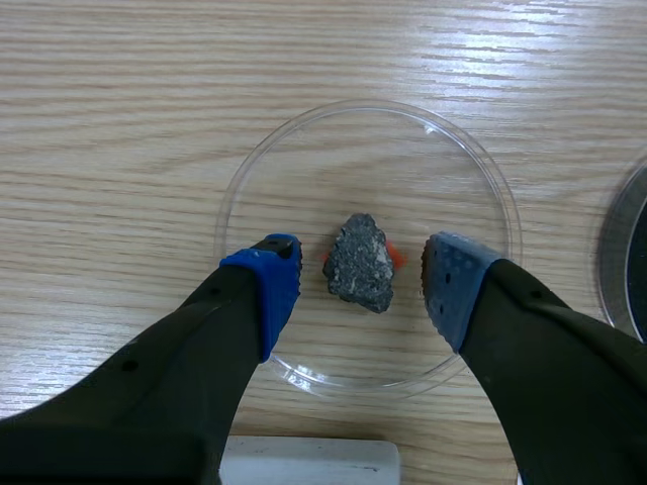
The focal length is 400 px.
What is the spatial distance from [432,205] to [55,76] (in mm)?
124

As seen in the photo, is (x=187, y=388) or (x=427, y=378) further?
(x=427, y=378)

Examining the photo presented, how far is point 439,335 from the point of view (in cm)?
13.2

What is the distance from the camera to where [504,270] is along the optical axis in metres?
0.102

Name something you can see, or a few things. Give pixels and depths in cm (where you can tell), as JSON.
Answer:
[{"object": "grey mineral", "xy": [361, 264], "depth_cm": 10.8}, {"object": "clear petri dish", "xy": [254, 182]}]

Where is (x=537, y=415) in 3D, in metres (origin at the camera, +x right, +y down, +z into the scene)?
(0.046, 0.037, 0.087)

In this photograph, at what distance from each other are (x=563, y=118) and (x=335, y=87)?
71 millimetres

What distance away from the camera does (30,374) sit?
0.448 ft

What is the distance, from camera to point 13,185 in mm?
127

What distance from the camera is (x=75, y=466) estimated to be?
0.149 ft

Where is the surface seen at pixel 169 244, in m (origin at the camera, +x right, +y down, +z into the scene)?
(-0.051, -0.002, 0.129)

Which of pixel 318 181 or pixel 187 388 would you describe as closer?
pixel 187 388

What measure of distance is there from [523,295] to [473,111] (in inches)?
2.40

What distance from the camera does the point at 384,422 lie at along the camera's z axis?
137mm

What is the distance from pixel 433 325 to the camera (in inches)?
5.17

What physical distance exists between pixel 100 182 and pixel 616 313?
170 mm

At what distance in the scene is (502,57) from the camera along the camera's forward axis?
0.391ft

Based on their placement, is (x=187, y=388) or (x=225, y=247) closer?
(x=187, y=388)
